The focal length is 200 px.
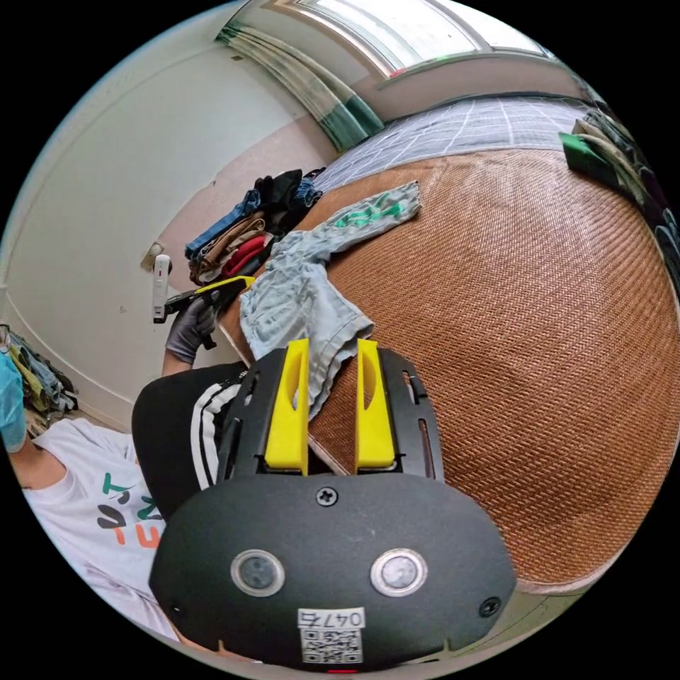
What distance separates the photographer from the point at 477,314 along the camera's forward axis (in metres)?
0.20

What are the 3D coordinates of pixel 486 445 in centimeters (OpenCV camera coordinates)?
(12.9, 9.0, 13.7)

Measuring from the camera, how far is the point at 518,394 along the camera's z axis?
0.456ft

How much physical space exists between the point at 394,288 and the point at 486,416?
21.7 cm

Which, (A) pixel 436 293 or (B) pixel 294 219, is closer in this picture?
(A) pixel 436 293

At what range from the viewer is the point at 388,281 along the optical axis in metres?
0.31

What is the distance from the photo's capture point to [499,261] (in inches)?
7.99

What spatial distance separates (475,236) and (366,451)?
1.099 ft

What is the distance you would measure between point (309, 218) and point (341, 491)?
929 millimetres

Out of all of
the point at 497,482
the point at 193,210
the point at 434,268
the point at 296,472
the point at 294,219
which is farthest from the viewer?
the point at 193,210

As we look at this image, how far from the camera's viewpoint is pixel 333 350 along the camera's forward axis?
0.894ft

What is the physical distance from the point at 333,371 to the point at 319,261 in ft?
1.00

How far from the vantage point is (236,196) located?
1.32 metres

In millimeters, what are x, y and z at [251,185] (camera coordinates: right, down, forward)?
(-835, -1450, 1346)

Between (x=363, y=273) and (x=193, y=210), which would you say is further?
(x=193, y=210)

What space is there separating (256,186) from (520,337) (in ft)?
3.42

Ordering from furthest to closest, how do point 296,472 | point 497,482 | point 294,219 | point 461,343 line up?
point 294,219 > point 461,343 > point 497,482 > point 296,472

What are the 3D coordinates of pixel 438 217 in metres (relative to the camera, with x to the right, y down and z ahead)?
(0.181, -0.244, 0.309)

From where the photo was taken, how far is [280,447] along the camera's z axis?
6.4cm

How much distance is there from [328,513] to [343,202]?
2.662 ft

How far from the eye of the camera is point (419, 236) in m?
0.31

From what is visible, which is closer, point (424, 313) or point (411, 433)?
point (411, 433)

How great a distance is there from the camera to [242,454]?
0.194ft
